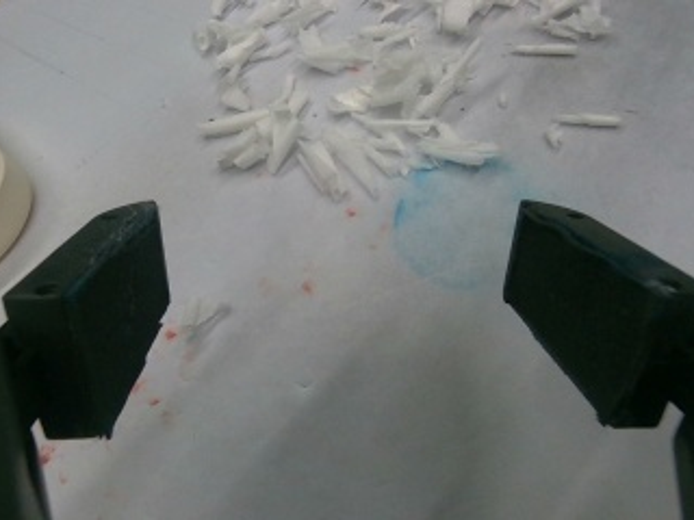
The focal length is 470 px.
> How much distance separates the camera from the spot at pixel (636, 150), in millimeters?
approx. 144 millimeters
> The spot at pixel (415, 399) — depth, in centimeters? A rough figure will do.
approx. 12 centimeters
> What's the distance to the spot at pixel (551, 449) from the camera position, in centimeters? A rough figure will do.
approx. 11 centimeters
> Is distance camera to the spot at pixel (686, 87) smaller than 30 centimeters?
yes
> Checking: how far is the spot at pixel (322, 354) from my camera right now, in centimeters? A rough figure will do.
approx. 13 centimeters
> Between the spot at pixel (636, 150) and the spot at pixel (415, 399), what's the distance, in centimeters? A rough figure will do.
approx. 10 centimeters
